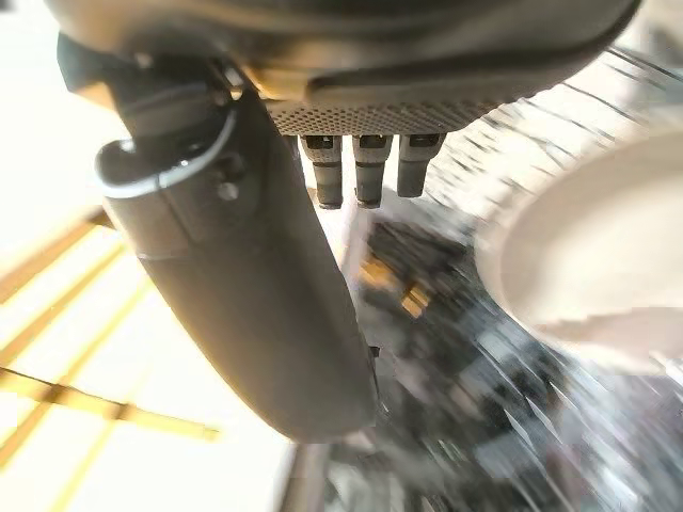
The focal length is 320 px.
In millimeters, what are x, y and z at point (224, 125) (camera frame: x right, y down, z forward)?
(-17, -20, 46)

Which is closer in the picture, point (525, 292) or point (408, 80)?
point (408, 80)

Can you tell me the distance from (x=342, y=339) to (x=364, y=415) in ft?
0.091

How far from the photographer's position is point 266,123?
0.169 feet

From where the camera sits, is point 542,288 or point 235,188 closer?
point 235,188

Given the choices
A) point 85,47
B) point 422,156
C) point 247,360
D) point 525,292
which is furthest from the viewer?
point 525,292

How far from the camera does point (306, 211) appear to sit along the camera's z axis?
0.059 metres

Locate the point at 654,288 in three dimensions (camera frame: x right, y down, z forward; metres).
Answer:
(0.220, 0.015, 0.223)

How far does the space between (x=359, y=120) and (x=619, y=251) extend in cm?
25.0

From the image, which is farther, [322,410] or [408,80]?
[322,410]

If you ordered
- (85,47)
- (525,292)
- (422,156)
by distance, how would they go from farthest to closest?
(525,292)
(422,156)
(85,47)

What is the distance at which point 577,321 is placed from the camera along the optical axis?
25.3cm

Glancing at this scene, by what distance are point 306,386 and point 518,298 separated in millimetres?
224

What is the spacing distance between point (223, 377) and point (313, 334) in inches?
0.82

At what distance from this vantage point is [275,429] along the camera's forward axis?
0.255ft

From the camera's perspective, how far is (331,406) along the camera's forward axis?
7.7 cm

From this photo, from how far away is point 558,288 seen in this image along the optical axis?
24.9 centimetres

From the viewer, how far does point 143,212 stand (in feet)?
0.154

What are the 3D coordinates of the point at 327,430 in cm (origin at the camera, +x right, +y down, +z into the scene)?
(-0.3, 4.1, 8.0)

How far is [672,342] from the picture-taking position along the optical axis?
0.708 ft

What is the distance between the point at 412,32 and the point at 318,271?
40 millimetres

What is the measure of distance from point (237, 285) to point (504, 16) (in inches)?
2.11

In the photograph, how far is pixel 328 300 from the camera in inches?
2.59
